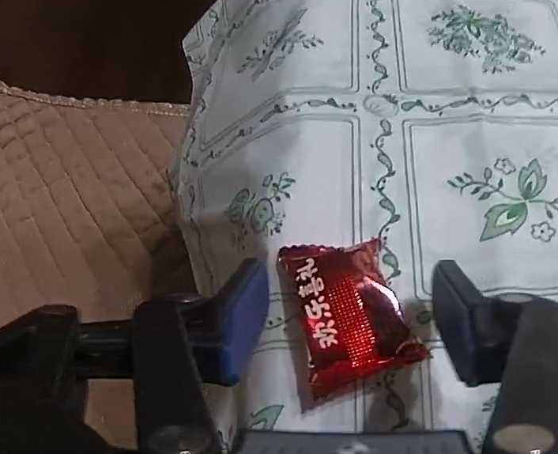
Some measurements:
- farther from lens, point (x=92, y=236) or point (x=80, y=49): Point (x=80, y=49).
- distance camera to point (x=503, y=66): 23 centimetres.
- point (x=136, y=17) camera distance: 144 centimetres.
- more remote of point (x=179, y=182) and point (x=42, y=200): Point (x=42, y=200).
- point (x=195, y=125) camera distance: 28 centimetres.
